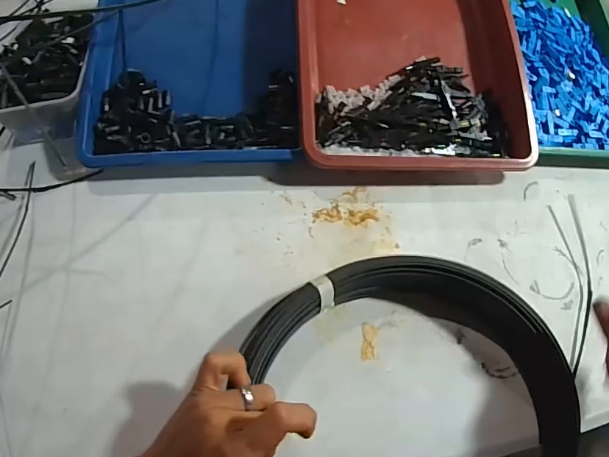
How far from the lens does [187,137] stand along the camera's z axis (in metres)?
0.441

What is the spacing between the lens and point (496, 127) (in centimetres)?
48.6

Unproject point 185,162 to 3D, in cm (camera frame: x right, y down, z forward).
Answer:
(-11.6, -6.4, 43.0)

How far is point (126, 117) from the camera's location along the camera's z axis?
438mm

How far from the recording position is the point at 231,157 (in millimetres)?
435

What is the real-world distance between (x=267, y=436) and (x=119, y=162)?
0.298 m

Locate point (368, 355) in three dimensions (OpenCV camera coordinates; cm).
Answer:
(5.3, 10.6, 36.6)

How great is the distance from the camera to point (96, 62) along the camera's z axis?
42.0 cm

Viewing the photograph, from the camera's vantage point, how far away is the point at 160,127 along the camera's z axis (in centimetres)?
44.3

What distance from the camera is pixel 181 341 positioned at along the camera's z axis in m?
0.356

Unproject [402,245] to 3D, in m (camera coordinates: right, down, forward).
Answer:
(0.093, 0.016, 0.426)

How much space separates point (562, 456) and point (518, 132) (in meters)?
0.344

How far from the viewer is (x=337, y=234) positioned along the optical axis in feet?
1.390

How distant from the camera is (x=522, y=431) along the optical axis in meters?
0.339

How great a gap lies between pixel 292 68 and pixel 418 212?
0.669 ft

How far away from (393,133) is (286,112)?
11.6 centimetres
